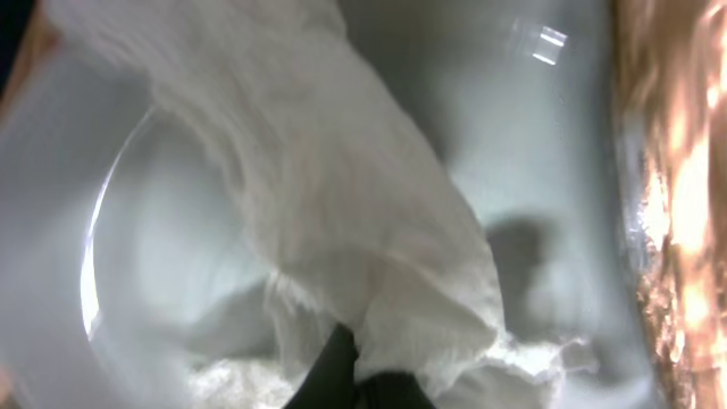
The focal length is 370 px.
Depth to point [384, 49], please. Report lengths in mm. Looks like 76 millimeters.
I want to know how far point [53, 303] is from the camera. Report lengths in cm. Its depth is about 9.3 centimeters.
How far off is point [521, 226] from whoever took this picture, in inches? Around 3.5 inches.
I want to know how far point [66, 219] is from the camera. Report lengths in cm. Approximately 9.0 centimeters.
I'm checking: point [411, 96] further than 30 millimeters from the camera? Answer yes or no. yes
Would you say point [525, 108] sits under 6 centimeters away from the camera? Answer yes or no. no
